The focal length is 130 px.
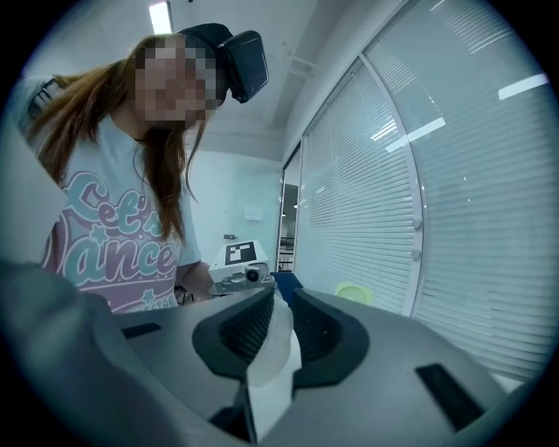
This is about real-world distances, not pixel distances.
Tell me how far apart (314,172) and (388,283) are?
1036mm

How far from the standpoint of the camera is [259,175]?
2243mm

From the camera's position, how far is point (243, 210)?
7.060 ft

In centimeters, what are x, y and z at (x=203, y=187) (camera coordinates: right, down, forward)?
(-135.7, -65.0, 200.3)

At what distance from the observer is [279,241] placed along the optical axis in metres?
2.208

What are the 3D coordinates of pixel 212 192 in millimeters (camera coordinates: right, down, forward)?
(-1185, -557, 2044)

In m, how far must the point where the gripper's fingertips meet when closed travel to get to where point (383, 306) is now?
0.561

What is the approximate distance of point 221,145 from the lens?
2.102 m

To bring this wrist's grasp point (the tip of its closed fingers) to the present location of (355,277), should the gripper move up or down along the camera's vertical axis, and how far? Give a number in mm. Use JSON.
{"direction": "down", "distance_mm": 202}

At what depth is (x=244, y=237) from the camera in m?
2.142

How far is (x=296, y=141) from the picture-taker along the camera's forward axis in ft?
5.252

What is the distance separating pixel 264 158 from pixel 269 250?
65.73 inches

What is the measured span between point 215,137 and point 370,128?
2.599m

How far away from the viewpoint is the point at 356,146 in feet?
2.073

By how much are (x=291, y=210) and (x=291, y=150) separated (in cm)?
97.9

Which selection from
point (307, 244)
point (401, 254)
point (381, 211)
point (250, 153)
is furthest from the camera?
point (250, 153)

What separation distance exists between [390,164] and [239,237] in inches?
82.81

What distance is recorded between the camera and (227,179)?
2.113m

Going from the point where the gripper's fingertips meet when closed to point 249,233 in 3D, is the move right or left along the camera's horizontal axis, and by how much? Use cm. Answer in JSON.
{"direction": "left", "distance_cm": 55.1}

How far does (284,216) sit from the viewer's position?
2.254 meters

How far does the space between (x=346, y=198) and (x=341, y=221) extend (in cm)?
13.7

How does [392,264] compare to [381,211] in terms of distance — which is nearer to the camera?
[392,264]

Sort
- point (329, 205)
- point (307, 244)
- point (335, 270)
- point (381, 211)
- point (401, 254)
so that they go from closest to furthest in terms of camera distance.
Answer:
point (401, 254)
point (381, 211)
point (335, 270)
point (329, 205)
point (307, 244)

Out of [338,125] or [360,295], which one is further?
[338,125]

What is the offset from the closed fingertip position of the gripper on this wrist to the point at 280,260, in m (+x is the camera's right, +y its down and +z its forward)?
(-0.027, 0.549, 2.098)

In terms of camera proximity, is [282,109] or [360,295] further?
[282,109]

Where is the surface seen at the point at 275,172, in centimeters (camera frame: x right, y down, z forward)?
(-13.2, -96.7, 230.6)
